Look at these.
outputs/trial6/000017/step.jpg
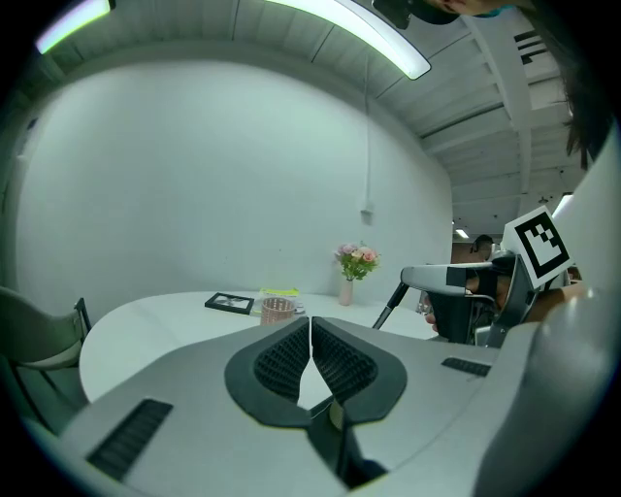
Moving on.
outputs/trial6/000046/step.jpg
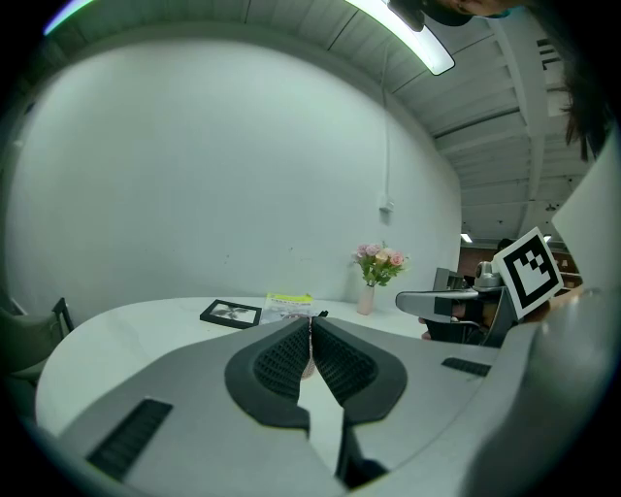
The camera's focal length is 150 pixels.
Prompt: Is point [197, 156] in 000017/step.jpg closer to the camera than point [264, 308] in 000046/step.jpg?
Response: Nope.

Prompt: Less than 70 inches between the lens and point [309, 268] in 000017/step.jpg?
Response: Yep.

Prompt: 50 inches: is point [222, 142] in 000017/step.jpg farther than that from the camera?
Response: Nope.

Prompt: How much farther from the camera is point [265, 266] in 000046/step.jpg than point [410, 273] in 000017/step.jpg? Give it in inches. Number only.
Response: 17.2

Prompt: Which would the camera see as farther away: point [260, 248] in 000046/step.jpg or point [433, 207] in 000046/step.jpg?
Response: point [433, 207] in 000046/step.jpg

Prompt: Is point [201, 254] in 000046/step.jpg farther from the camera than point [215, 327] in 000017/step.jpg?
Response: Yep.

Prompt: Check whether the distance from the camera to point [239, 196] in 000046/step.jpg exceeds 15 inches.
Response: Yep.

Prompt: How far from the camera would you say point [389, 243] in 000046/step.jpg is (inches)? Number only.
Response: 35.7

